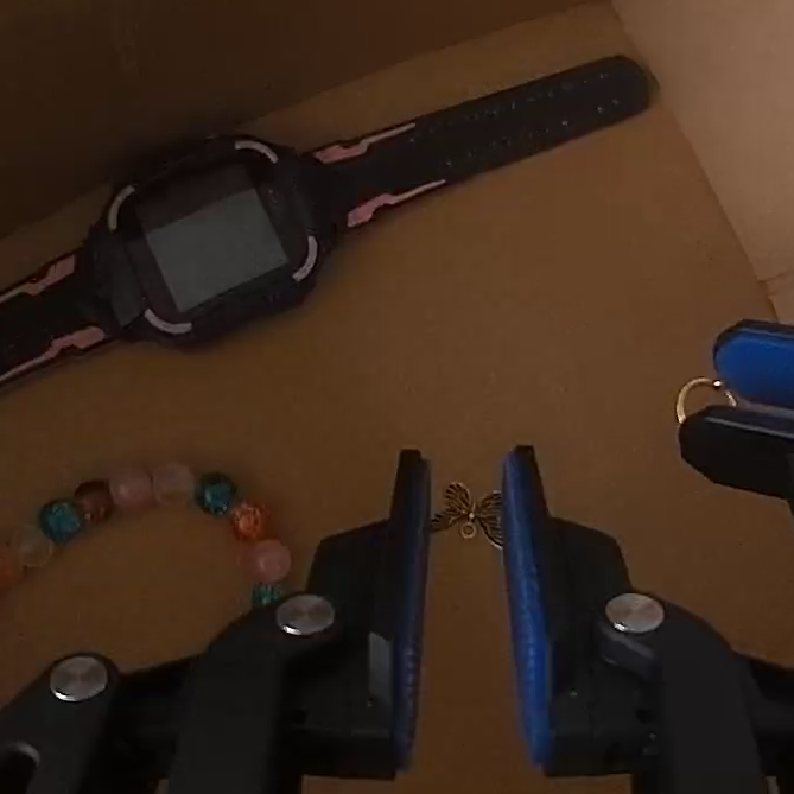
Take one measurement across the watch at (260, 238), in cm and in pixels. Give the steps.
Actual span ≈ 4.1 cm
Edges: (219, 138), (289, 307)
Apparent span = √((289 - 219)² + (307 - 138)²) = 183 px
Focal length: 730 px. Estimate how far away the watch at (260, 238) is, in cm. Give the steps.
Depth = focal length · actual span / apparent span = 730 · 4.1 / 183 = 16.4 cm
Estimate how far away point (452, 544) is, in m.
0.173
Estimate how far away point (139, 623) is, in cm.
14.4
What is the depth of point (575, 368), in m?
0.191
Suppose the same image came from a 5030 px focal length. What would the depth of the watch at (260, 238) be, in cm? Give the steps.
Depth = focal length · actual span / apparent span = 5030 · 4.1 / 183 = 112.7 cm
